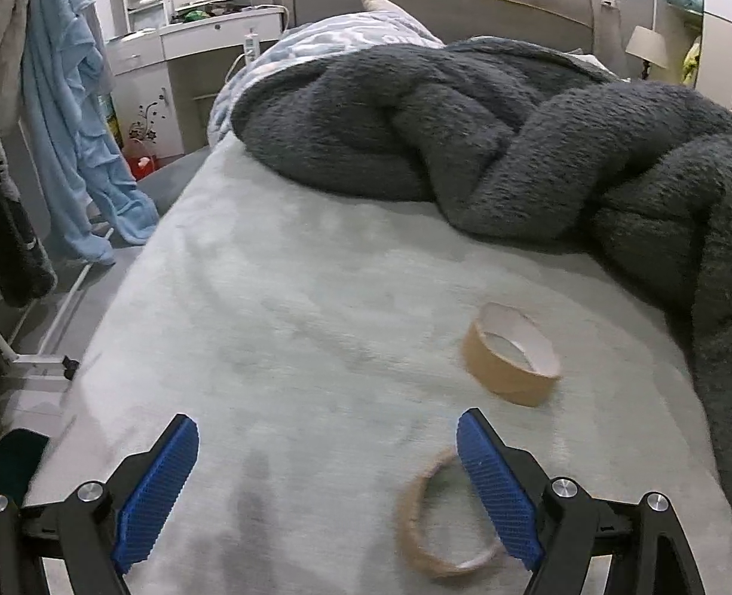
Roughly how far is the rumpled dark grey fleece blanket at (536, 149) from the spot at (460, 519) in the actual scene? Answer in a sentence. The rumpled dark grey fleece blanket at (536, 149) and the spot at (460, 519) sit about 230 millimetres from each other.
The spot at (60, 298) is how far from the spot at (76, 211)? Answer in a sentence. In the real scene, the spot at (76, 211) and the spot at (60, 298) are separated by 274 millimetres, point to point.
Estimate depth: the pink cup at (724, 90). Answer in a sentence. There isn't a pink cup in this view.
